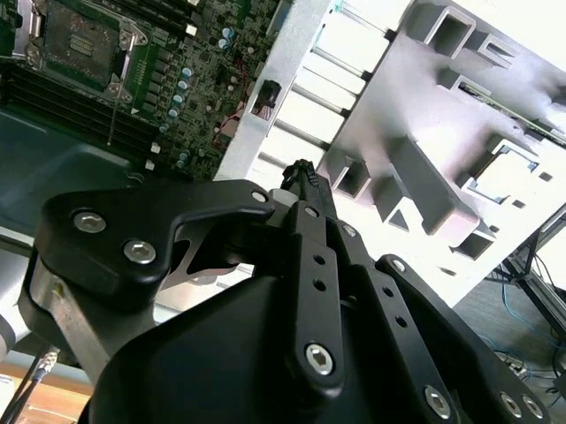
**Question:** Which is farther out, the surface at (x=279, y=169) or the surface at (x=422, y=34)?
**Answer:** The surface at (x=279, y=169).

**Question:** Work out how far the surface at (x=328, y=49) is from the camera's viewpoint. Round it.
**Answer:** 0.32 meters.

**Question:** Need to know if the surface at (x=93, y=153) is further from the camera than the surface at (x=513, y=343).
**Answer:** No.

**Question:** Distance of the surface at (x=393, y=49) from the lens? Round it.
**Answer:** 0.31 meters.

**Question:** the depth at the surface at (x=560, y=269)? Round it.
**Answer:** 1.39 meters.

